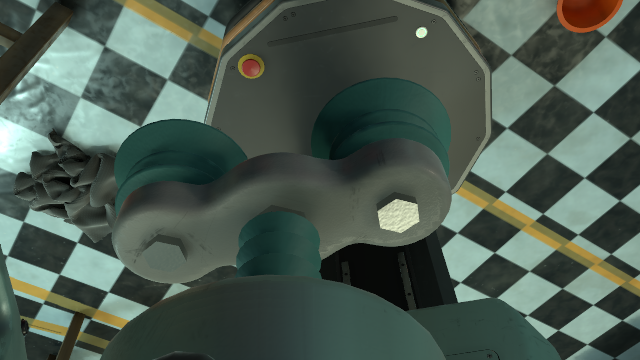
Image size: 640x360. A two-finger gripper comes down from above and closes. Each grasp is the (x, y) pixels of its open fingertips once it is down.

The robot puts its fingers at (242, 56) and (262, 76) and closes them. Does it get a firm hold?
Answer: Yes

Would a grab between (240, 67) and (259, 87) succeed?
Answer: No

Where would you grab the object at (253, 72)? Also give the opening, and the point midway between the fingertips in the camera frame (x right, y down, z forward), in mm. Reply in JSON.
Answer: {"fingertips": [[235, 69], [266, 64]], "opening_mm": 57, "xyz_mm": [-123, -202, 1000]}

